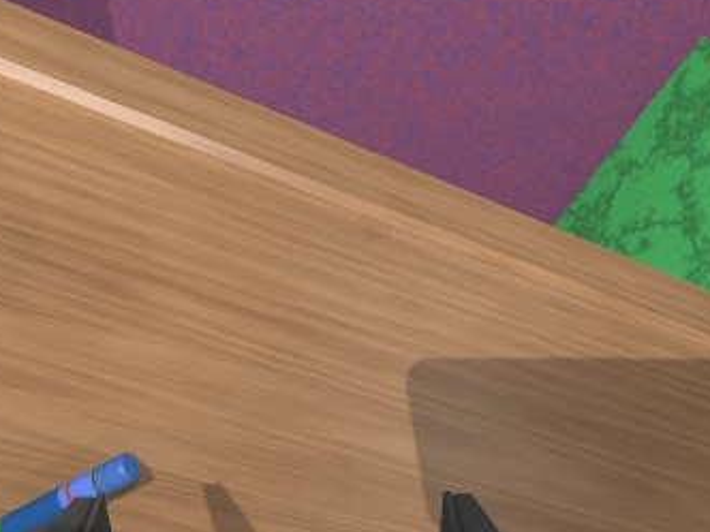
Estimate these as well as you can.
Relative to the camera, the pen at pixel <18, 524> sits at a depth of 0.18 meters.
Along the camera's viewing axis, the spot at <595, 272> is 0.17 meters out.
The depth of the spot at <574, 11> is 1.05 meters.
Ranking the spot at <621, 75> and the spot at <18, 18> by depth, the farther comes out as the spot at <621, 75>.
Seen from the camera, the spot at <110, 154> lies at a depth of 0.13 meters.
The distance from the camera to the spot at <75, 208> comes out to 0.14 meters.
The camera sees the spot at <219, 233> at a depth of 0.14 meters.
